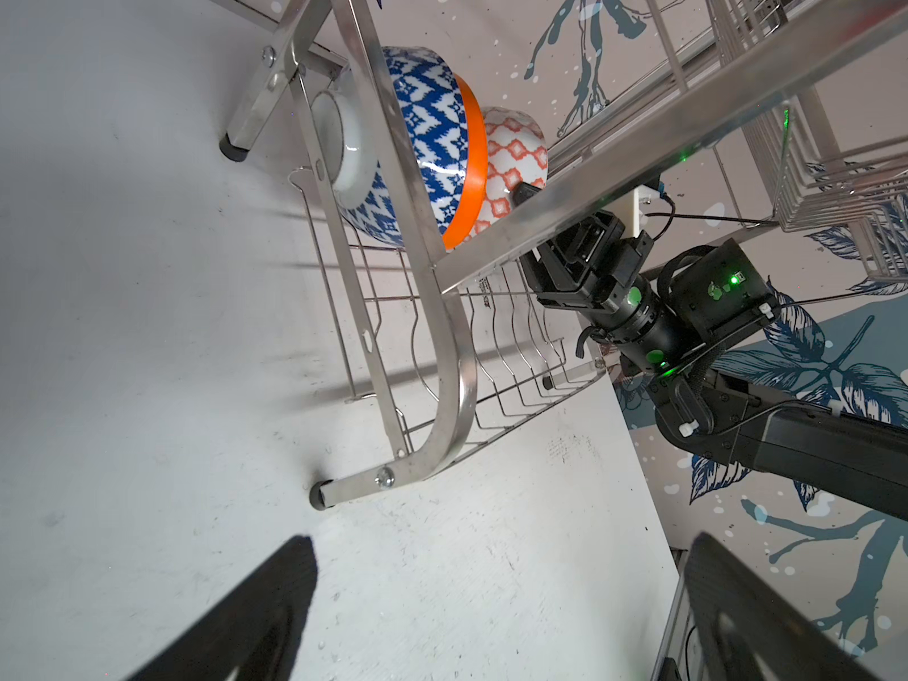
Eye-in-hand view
Input: In the camera frame, which vertical direction should the end effector take to reach the blue-and-white patterned bowl near (427,88): down or up?
A. down
B. up
Output: B
Input: To line the gripper up with the blue-and-white patterned bowl near (427,88) along the image's horizontal axis, should it move left or right?
A. left
B. right
Output: A
Input: gripper goes 300 millimeters forward, fingertips past the blue-and-white patterned bowl near (427,88)?
A. Yes
B. No
Output: A
Input: If the gripper were moved 200 millimeters forward, would its fingertips stop short of the dish rack near (472,365)?
A. No
B. Yes
Output: A
Input: To head to the blue-and-white patterned bowl near (427,88), should the dish rack near (472,365) move down or up in the image?
A. down
B. up
Output: B
